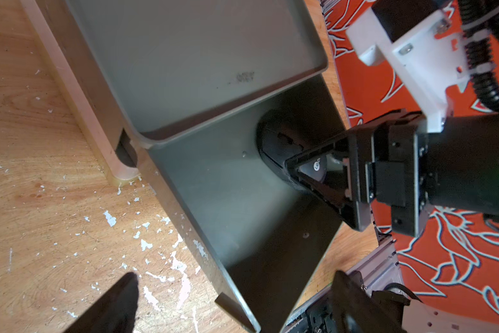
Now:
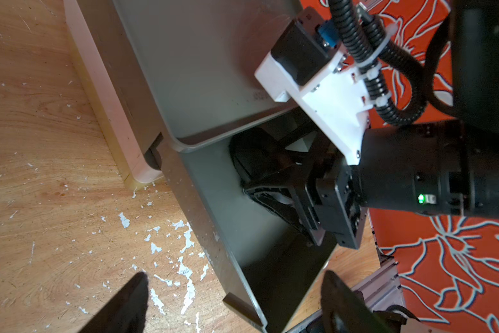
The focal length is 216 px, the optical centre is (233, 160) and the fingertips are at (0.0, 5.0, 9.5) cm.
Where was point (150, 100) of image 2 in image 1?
[106, 88]
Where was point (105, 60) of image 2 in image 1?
[60, 45]
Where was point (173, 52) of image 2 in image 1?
[135, 27]
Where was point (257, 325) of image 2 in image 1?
[249, 330]
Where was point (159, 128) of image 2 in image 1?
[122, 123]
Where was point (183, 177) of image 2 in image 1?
[156, 176]
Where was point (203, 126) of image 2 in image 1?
[178, 116]
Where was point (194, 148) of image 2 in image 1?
[165, 144]
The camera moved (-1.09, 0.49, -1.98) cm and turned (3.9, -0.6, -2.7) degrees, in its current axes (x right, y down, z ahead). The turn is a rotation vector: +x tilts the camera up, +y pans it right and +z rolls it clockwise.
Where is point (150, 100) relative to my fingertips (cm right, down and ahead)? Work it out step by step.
Same point in image 1: (106, 88)
Lens distortion: small
Without the rotation = (106, 88) rotated by (-3.9, 0.6, 2.7) degrees = (115, 99)
Disparity in x = 115 - 150 = -35 px
Pixels from centre = 115 - 233 = -118 px
Depth = (focal length * move right - pixels from centre * move ahead) / disparity = (216 * (-1.09) - (-118) * (-1.98)) / (-35) = (-235.44 - 233.64) / (-35) = -469.08 / (-35) = 13.4 cm
Right of the camera: about -5.2 cm
Down from the camera: about -3.5 cm
From the fingertips = (right, down, depth) - fingertips = (-5.2, -3.5, 13.4) - (0.0, 5.0, 9.5) = (-5.2, -8.5, 3.9) cm
Between the fingers? no
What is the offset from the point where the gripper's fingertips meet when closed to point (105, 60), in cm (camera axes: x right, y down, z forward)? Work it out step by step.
Same point in image 1: (60, 45)
Lens distortion: small
Without the rotation = (60, 45) rotated by (-3.9, 0.6, 2.7) degrees = (74, 57)
Disparity in x = 74 - 105 = -31 px
Pixels from centre = 74 - 233 = -159 px
Depth = (focal length * move right - pixels from centre * move ahead) / disparity = (216 * (-1.09) - (-159) * (-1.98)) / (-31) = (-235.44 - 314.82) / (-31) = -550.26 / (-31) = 17.8 cm
Right of the camera: about -10.7 cm
Down from the camera: about -7.7 cm
From the fingertips = (right, down, depth) - fingertips = (-10.7, -7.7, 17.8) - (0.0, 5.0, 9.5) = (-10.7, -12.7, 8.3) cm
Between the fingers? no
